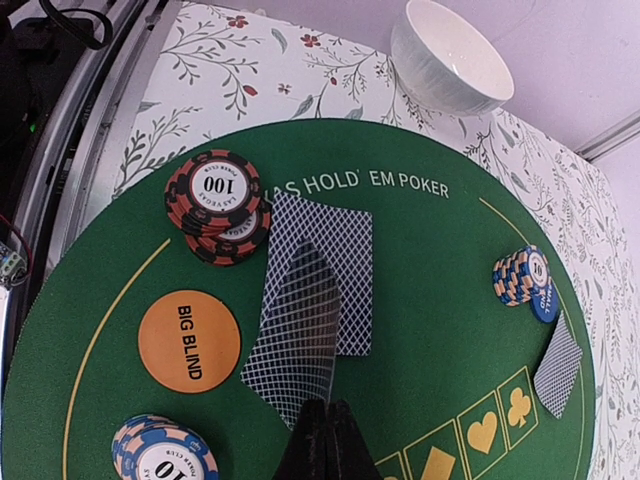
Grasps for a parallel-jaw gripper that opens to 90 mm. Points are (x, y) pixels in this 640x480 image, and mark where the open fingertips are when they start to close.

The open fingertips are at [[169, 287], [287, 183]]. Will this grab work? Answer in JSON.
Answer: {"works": true}

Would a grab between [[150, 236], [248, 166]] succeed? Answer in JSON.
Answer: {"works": true}

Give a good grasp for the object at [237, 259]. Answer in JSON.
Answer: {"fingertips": [[146, 195], [285, 234]]}

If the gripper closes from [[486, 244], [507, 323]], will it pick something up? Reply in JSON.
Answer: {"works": false, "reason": "slips"}

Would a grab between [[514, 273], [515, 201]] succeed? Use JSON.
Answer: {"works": false, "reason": "finger_hits_object"}

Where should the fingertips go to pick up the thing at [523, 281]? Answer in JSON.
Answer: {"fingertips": [[504, 241], [525, 314]]}

